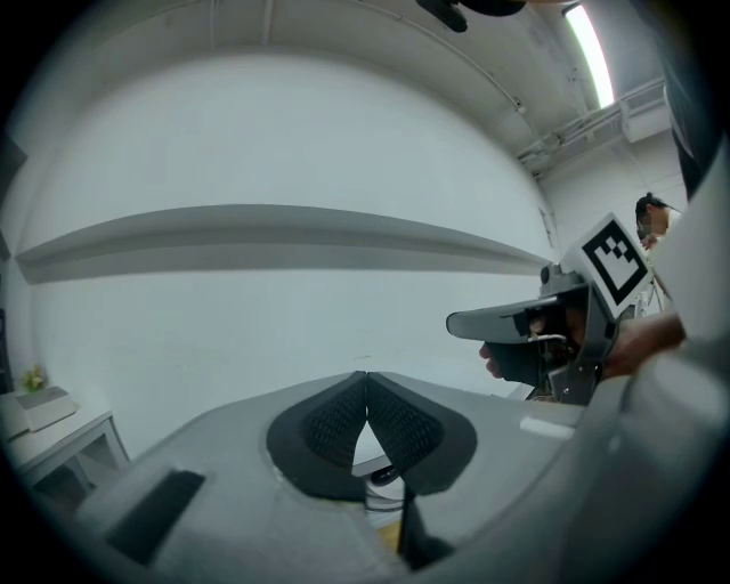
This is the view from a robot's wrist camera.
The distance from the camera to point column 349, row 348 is 61.8 centimetres.
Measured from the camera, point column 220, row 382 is 43.3 centimetres away.
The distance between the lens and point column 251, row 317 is 50.4 centimetres.
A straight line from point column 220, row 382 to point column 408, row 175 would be 104.8 centimetres long.
